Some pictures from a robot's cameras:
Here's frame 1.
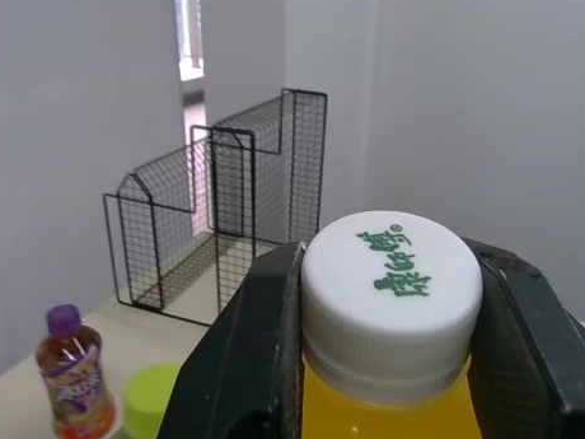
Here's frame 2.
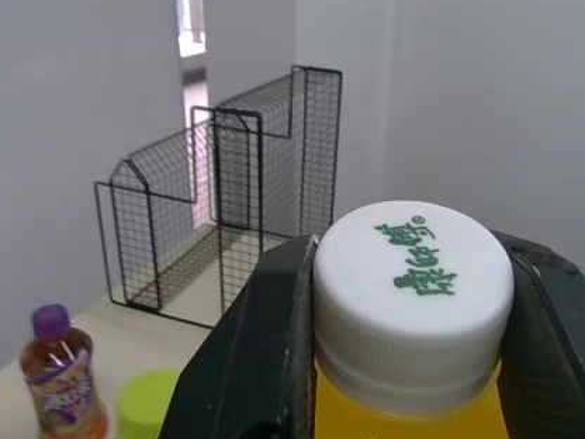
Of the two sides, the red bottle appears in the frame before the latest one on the left.
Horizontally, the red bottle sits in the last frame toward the left.
